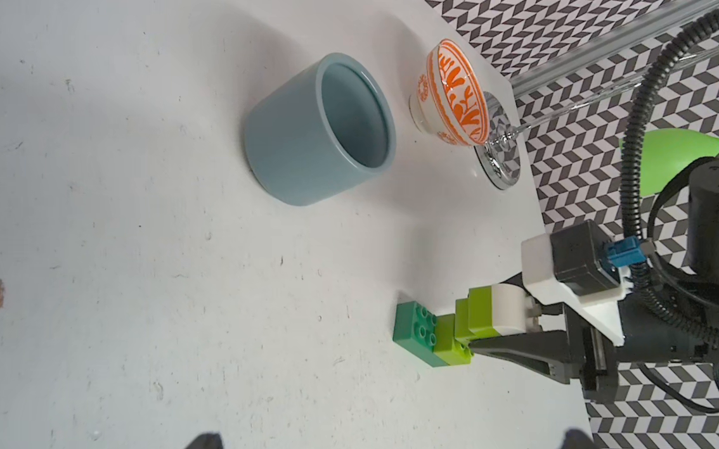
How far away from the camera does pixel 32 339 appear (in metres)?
0.178

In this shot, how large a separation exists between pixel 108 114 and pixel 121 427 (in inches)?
5.61

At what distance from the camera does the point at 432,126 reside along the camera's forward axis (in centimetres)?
45.6

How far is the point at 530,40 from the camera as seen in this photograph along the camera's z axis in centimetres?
76.3

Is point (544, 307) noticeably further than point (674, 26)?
No

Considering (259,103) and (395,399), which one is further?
(395,399)

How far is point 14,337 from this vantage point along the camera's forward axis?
174mm

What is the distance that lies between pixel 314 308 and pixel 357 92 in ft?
0.475

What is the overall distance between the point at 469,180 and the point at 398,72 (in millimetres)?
176

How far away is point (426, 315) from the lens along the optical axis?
375mm

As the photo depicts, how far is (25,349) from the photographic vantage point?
176mm

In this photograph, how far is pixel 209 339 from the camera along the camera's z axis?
23.7 cm

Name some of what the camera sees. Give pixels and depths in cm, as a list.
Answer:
- white brick [508,308]: 32.2 cm

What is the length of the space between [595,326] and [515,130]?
16.45 inches

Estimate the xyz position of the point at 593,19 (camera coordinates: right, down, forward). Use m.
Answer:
(0.422, -0.347, 0.736)

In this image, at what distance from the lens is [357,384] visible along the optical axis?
1.045ft

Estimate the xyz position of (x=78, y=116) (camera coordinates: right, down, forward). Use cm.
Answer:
(-13.8, -5.0, 21.0)

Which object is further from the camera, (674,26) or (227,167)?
(674,26)
